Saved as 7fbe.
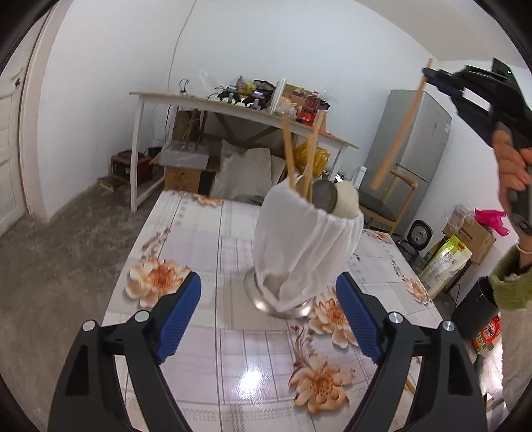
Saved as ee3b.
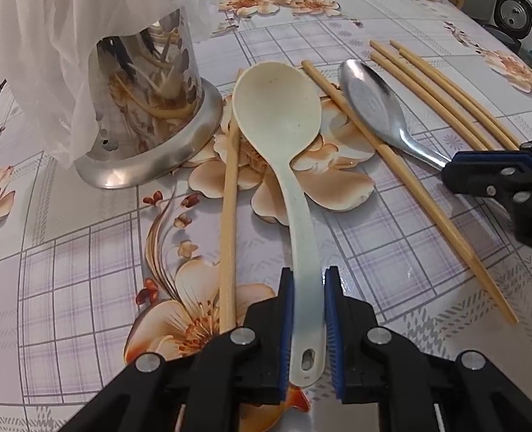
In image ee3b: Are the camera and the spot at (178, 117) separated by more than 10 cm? yes
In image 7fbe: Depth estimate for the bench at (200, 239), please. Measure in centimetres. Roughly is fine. 36 cm
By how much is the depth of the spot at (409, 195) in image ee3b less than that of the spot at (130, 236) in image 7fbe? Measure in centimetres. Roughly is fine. 76 cm
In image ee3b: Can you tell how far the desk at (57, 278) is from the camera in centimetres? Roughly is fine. 14 cm
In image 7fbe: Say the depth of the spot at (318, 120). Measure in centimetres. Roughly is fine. 124 cm
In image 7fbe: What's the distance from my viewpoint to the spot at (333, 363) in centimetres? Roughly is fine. 22 cm
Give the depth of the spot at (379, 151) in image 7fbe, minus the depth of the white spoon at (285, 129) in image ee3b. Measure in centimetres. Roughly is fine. 176 cm
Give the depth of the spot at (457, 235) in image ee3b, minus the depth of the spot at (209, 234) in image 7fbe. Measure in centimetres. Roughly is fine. -25 cm
